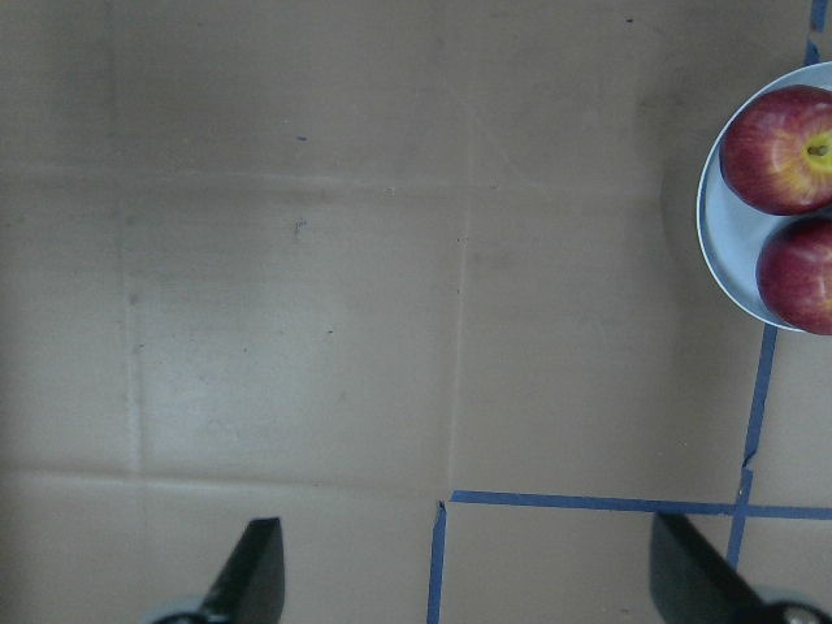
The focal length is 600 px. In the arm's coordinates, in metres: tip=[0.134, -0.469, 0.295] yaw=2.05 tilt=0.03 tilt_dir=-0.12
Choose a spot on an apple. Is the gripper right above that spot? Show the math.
Apple: at (775, 150)
Where the gripper would land: (443, 341)
Error right in the image: about 0.197 m
Error up in the image: about 0.124 m
Image right, in the arm's axes = (cos(yaw), sin(yaw)) = (cos(2.05), sin(2.05)) = (-0.461, 0.887)
Image up, in the arm's axes = (-sin(yaw), cos(yaw)) = (-0.887, -0.461)
Move = error right * image right + error up * image up = 0.197 * (-0.461, 0.887) + 0.124 * (-0.887, -0.461) = (-0.201, 0.118) m
Target = tip + move = (0.134, -0.469) + (-0.201, 0.118) = (-0.067, -0.351) m
Distance to move = sqrt((-0.201)^2 + 0.118^2) = 0.233 m
Lined up (within 0.02 m)? 0.233 >= 0.02, so no
